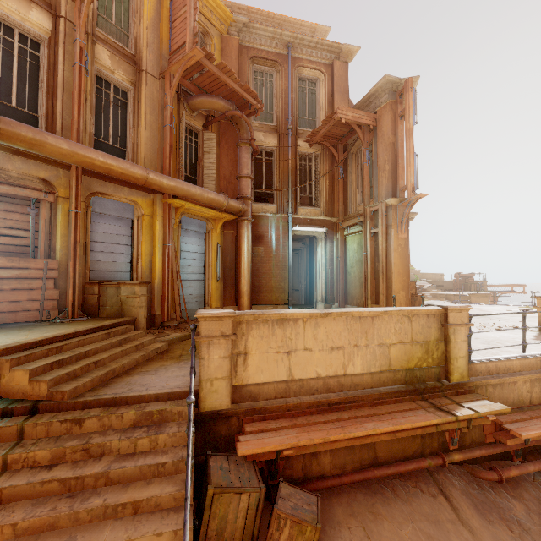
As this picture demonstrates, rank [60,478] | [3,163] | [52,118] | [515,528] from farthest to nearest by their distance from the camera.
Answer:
[52,118] → [3,163] → [515,528] → [60,478]

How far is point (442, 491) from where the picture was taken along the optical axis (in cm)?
464

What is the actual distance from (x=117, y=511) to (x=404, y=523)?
3966 millimetres

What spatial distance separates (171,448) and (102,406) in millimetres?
1207

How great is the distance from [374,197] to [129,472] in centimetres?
1142

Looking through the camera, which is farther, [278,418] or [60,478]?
[278,418]

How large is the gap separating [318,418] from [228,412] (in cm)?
144

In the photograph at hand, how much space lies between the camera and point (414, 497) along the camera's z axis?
4.45 meters

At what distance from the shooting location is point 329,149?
12852mm

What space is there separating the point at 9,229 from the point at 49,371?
4.19m

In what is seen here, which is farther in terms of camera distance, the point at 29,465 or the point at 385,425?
the point at 385,425

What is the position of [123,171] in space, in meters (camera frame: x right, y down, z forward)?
(-3.88, -2.63, 7.16)

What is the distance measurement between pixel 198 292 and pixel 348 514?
830 cm

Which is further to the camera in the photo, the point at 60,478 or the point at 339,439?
the point at 339,439

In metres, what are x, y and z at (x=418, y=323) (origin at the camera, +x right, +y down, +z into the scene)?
(2.90, 1.03, 5.28)

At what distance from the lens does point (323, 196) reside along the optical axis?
13219mm

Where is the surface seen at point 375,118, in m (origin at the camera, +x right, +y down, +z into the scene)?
(4.29, -6.18, 11.02)

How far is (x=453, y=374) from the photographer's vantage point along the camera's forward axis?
5316 millimetres

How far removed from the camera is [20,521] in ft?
8.77

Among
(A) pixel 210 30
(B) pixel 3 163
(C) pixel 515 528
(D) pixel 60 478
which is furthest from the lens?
(A) pixel 210 30

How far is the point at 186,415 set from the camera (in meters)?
3.92

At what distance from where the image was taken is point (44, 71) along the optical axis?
701 centimetres

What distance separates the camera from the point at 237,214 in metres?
11.0
